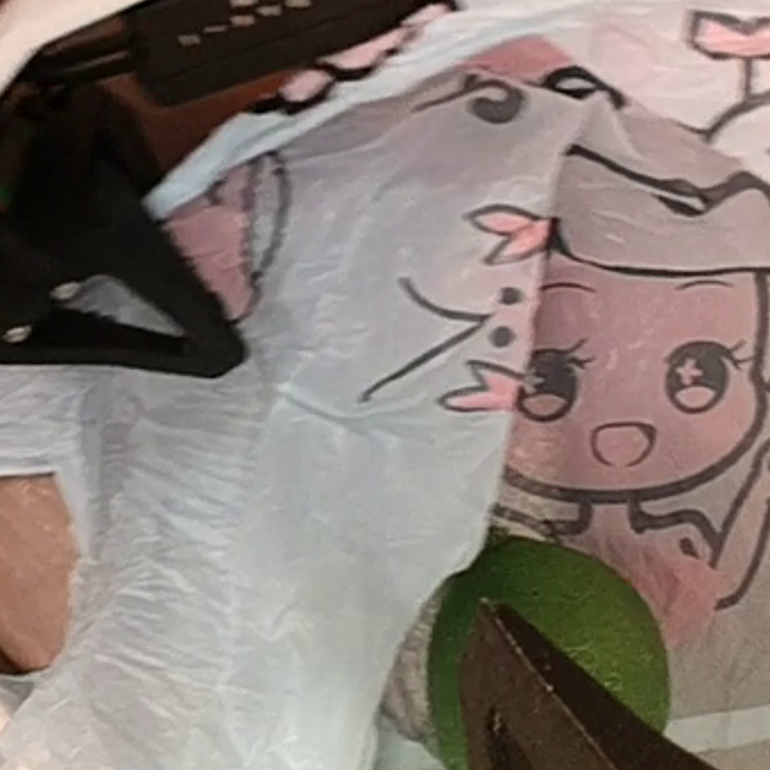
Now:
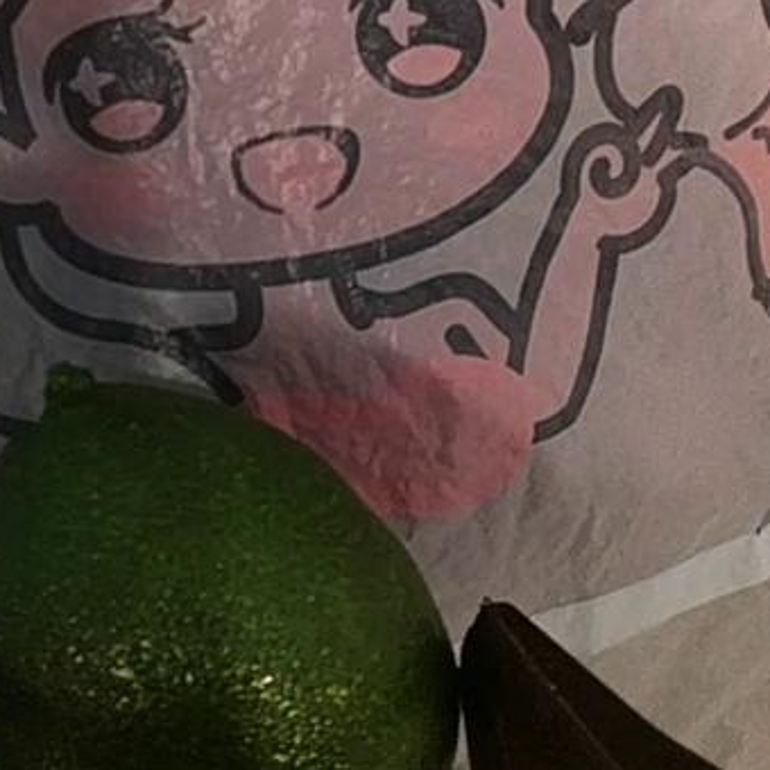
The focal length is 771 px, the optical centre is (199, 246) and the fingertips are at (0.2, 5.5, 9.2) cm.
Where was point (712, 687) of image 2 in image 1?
out of view
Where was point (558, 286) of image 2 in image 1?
[742, 522]
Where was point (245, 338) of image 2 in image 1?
[580, 530]
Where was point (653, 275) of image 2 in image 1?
out of view
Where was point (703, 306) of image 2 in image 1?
out of view
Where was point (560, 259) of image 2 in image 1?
[745, 507]
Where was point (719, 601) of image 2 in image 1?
out of view
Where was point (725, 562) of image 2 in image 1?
out of view
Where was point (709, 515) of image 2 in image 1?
out of view
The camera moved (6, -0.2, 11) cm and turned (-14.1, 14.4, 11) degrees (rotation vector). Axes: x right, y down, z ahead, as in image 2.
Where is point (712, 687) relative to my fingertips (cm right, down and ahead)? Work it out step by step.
Match in image 1: out of view, so can't triangulate
Depth by eye ≈ 12.4 cm
Right of the camera ≈ 11.3 cm
Down from the camera ≈ 9.7 cm
From the fingertips = (right, down, depth) - fingertips = (11.3, 9.7, 12.4) - (0.2, 5.5, 9.2) = (11.1, 4.2, 3.2) cm
Would the fingertips close on that exact spot? no
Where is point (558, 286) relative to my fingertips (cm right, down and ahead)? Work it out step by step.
Match in image 1: (742, 522)
Lens distortion: too large to triangulate
Depth by eye ≈ 12.4 cm
Right of the camera ≈ 6.3 cm
Down from the camera ≈ 0.7 cm
From the fingertips = (right, down, depth) - fingertips = (6.3, 0.7, 12.4) - (0.2, 5.5, 9.2) = (6.1, -4.8, 3.2) cm
Would the fingertips close on that exact spot? no
